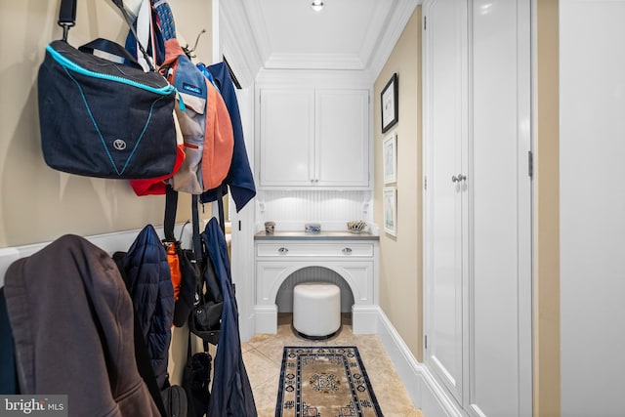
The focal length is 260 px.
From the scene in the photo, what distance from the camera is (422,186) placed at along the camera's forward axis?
5.62 ft

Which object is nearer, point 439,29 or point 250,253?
point 439,29

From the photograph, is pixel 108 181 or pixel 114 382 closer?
pixel 114 382

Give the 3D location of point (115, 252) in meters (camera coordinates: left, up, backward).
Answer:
(0.52, -0.12, -0.70)

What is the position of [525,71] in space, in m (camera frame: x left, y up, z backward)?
(-0.72, 0.46, -0.89)

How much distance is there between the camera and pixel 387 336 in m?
2.26

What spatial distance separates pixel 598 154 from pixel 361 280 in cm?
208

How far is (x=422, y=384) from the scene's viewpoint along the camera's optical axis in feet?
5.30

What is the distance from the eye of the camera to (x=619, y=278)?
77 cm

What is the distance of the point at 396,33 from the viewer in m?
2.04

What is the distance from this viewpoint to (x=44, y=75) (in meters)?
0.49

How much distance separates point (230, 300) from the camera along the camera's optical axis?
0.98 meters

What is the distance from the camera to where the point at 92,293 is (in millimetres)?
481

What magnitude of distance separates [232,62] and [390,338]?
2.63m

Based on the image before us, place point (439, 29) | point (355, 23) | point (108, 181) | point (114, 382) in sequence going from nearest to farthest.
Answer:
point (114, 382) → point (108, 181) → point (439, 29) → point (355, 23)

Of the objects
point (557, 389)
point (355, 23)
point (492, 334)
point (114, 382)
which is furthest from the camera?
point (355, 23)

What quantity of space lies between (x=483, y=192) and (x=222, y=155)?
1.05 metres

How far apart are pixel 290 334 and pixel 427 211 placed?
180cm

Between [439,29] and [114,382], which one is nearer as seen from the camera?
[114,382]

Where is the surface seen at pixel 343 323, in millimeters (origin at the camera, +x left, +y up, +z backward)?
(-328, -1230, -2814)

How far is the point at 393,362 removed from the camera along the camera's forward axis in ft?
6.84

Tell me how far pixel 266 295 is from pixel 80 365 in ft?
7.39

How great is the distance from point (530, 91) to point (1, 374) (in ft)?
4.75
